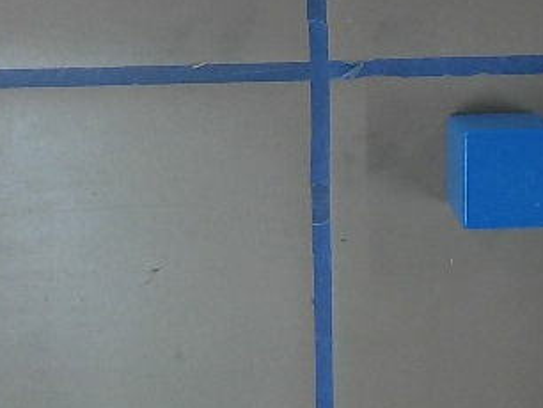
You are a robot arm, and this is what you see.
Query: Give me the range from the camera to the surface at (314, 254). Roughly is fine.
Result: The surface at (314, 254) appears at a camera distance of 46 centimetres.
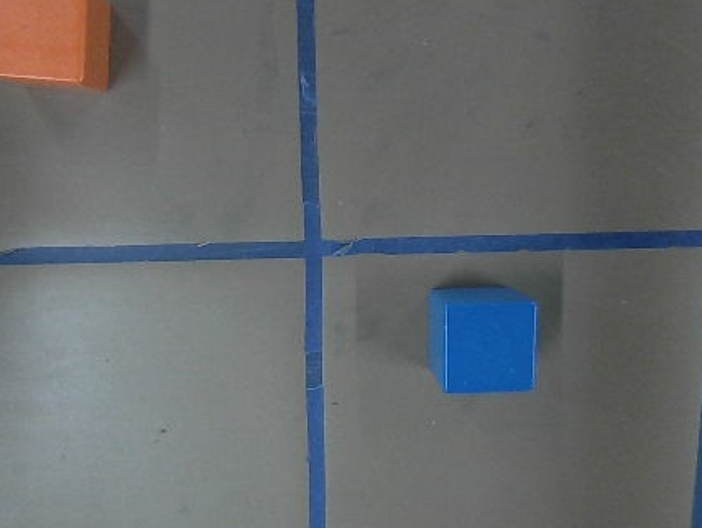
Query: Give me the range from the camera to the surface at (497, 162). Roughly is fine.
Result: The surface at (497, 162) appears at a camera distance of 45 centimetres.
